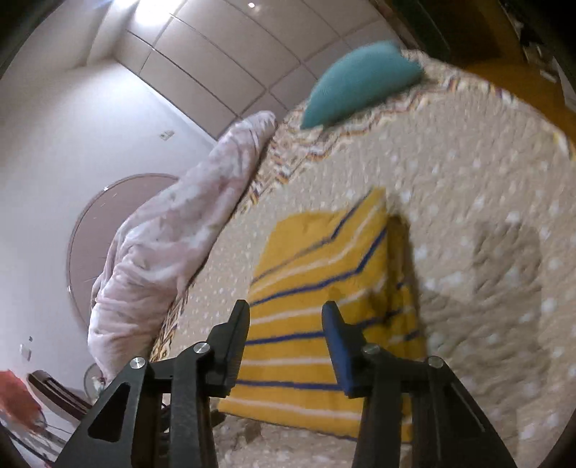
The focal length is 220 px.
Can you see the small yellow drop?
No.
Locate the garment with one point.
<317, 288>
